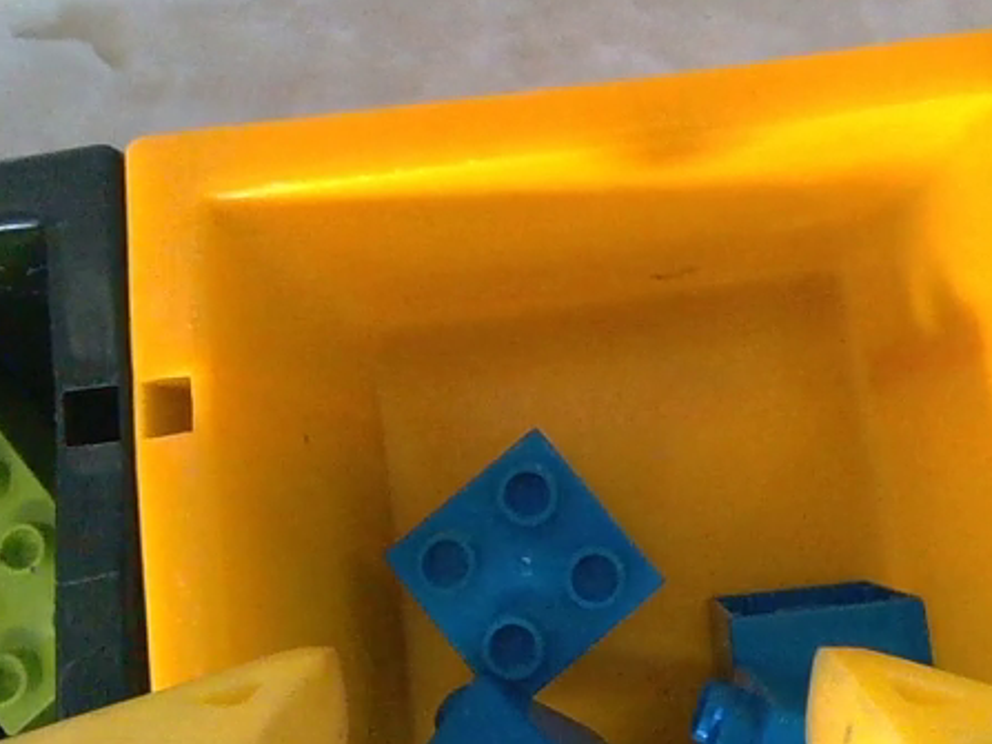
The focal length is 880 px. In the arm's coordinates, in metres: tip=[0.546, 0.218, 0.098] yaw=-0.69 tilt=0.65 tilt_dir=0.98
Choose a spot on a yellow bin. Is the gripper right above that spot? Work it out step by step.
Yellow bin: at (811, 303)
Spot straight below the gripper: (595, 646)
Gap right in the picture ~ 0.042 m
Gap up in the picture ~ 0.063 m
Picture right, in the arm's axes = (cos(yaw), sin(yaw)) = (cos(-0.69), sin(-0.69)) = (0.771, -0.637)
Picture up, in the arm's axes = (-sin(yaw), cos(yaw)) = (0.637, 0.771)
Move = gap right * picture right + gap up * picture up = 0.042 * (0.771, -0.637) + 0.063 * (0.637, 0.771) = (0.073, 0.022) m
New position = tip + move = (0.546, 0.218) + (0.073, 0.022) = (0.619, 0.240) m
Distance to move = sqrt(0.073**2 + 0.022**2) = 0.076 m
Lined up (within 0.02 m)? 0.076 >= 0.02, so no
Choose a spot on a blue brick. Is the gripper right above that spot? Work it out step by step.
Blue brick: at (520, 565)
Spot straight below the gripper: (595, 646)
Gap right in the picture ~ -0.012 m
Gap up in the picture ~ 0.012 m
Picture right, in the arm's axes = (cos(yaw), sin(yaw)) = (cos(-0.69), sin(-0.69)) = (0.771, -0.637)
Picture up, in the arm's axes = (-sin(yaw), cos(yaw)) = (0.637, 0.771)
Move = gap right * picture right + gap up * picture up = -0.012 * (0.771, -0.637) + 0.012 * (0.637, 0.771) = (-0.002, 0.017) m
New position = tip + move = (0.546, 0.218) + (-0.002, 0.017) = (0.544, 0.235) m
Distance to move = sqrt((-0.002)**2 + 0.017**2) = 0.017 m
Lined up (within 0.02 m)? 0.017 < 0.02, so yes
